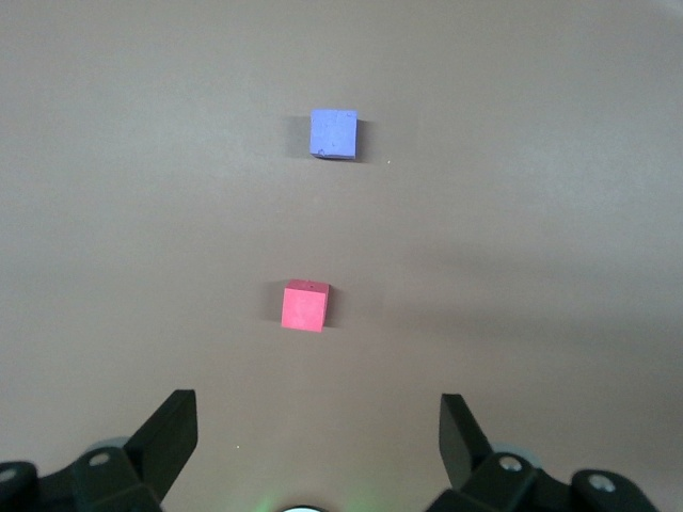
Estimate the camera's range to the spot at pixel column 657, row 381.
~65.6 cm
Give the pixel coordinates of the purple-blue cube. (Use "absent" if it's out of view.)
column 334, row 133
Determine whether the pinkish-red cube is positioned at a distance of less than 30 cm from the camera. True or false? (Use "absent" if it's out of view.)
false
